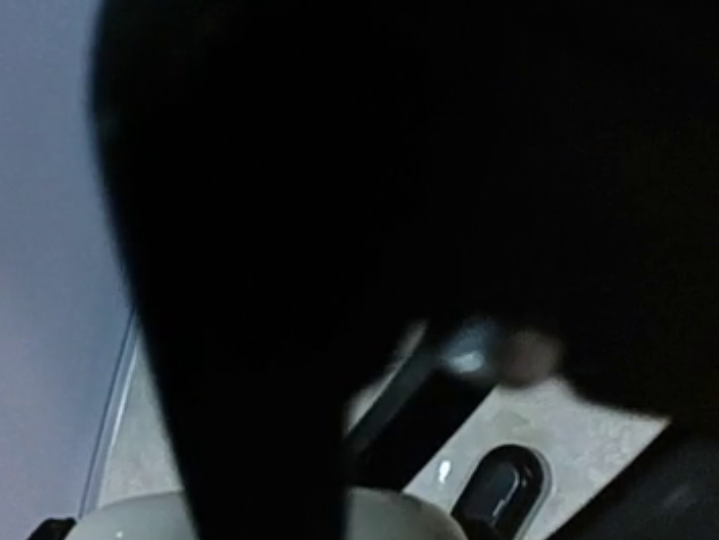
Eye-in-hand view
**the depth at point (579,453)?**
365 mm

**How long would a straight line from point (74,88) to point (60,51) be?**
37 mm

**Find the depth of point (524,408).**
392 mm

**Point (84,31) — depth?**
587 mm

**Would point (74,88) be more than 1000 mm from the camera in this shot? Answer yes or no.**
no

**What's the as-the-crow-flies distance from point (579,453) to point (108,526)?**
334 mm

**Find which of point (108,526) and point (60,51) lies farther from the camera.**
point (60,51)

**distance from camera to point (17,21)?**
527 mm

